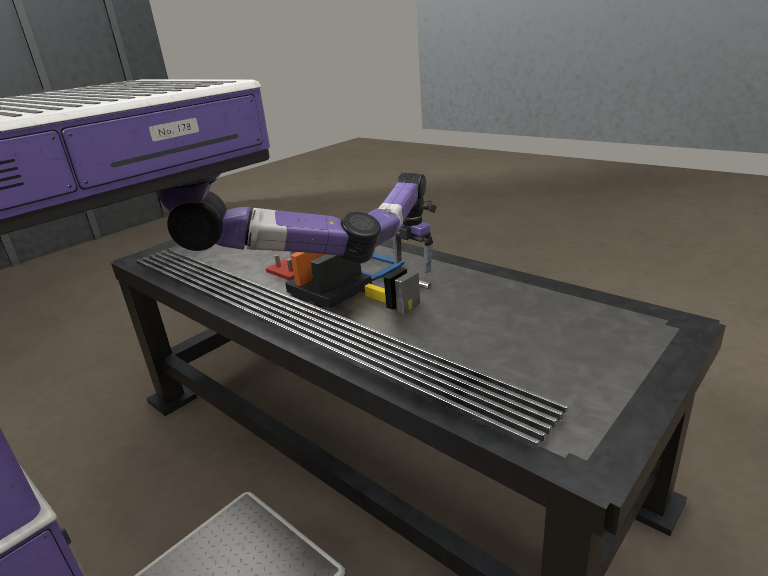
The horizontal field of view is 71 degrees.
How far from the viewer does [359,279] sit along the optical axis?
196.6 centimetres

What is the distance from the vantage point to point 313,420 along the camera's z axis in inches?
99.67

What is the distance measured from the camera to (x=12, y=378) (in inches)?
120.95

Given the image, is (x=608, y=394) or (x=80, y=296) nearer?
(x=608, y=394)

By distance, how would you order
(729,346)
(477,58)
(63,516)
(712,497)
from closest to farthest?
(712,497) < (63,516) < (729,346) < (477,58)

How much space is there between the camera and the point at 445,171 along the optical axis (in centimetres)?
638.9

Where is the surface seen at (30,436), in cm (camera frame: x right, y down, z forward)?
(-171.6, 72.1, 259.4)

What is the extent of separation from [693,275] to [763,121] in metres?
3.619

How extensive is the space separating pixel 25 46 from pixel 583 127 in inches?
247.93

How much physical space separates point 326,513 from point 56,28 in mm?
4705

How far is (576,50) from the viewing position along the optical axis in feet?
22.572

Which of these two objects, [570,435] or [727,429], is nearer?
[570,435]

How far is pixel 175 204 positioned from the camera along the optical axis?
3.808ft

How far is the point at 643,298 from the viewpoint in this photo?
10.857 feet

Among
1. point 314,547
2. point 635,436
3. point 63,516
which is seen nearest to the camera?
point 635,436

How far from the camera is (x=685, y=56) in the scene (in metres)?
6.122

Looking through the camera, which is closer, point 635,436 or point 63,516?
point 635,436

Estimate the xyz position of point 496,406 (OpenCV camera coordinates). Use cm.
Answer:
(27.0, 28.4, 128.1)

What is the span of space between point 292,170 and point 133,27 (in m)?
2.522

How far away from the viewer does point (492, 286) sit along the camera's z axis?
191.7 cm

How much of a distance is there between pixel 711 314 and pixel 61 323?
13.538 ft

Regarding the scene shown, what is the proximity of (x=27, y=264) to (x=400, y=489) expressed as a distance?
424.8 centimetres

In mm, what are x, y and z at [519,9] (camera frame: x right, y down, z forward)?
(1816, -3732, 7160)
